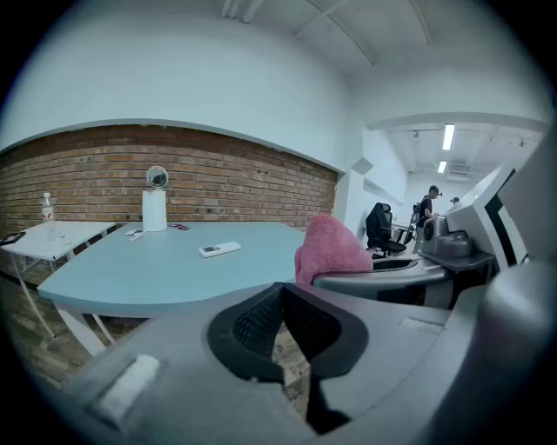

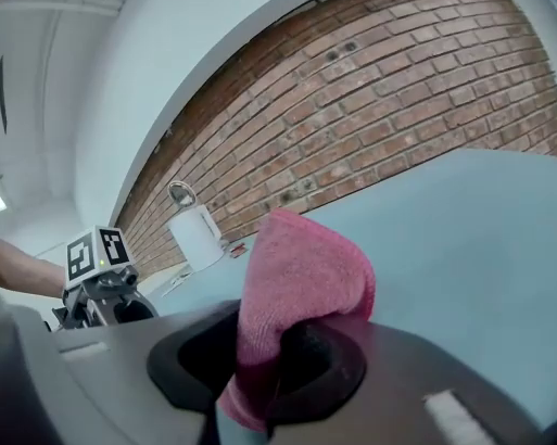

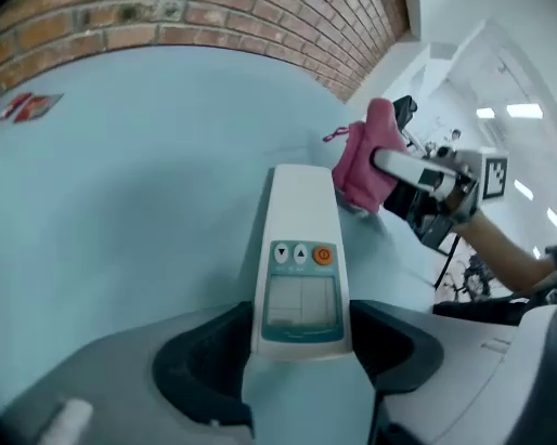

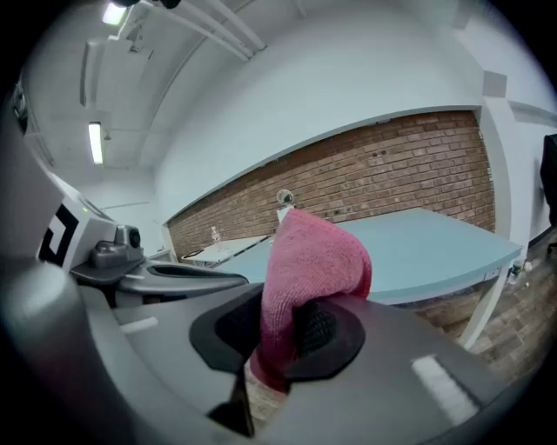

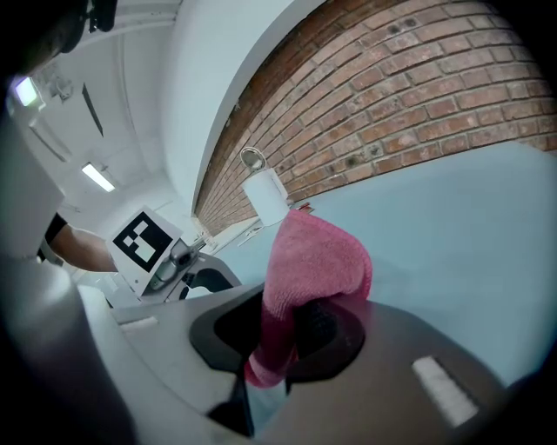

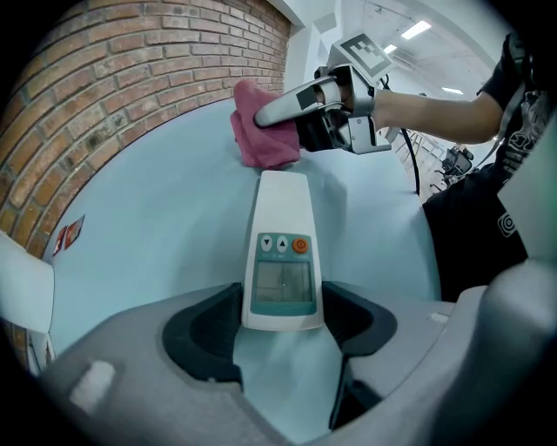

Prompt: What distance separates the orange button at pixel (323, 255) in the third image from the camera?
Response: 3.8 inches.

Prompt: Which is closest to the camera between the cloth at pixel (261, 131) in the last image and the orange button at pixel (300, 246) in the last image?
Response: The orange button.

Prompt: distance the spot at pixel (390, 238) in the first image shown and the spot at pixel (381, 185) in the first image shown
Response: approx 41.4 inches

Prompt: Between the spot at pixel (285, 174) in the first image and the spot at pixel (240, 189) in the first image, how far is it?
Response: Straight line: 18.3 inches.

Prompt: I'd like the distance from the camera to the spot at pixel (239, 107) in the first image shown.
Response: Looks like 29.8 inches.

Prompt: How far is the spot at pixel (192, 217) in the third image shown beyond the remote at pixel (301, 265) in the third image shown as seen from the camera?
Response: My estimate is 0.8 inches.

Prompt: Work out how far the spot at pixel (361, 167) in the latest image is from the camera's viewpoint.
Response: 8.9 inches, roughly.

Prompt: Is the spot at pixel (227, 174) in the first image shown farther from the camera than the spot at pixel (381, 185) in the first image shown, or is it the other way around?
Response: That would be the spot at pixel (381, 185) in the first image shown.

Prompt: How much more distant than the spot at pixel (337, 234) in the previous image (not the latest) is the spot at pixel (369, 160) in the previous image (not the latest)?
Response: Around 11.7 inches deeper.

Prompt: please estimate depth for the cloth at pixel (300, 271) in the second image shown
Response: It's about 3.4 inches away.

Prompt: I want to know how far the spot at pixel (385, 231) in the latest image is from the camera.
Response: That's 5.8 inches.

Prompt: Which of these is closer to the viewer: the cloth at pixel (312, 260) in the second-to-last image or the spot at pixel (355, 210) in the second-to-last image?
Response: The nearer one is the cloth at pixel (312, 260) in the second-to-last image.

